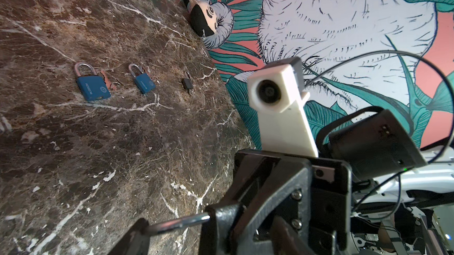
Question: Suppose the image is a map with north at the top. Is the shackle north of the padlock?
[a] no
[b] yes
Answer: [a] no

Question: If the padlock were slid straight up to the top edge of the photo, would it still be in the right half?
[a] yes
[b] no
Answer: [b] no

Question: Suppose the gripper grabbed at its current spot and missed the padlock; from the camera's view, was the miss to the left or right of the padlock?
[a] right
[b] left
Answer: [a] right

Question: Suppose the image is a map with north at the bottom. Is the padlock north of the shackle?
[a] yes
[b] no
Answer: [b] no

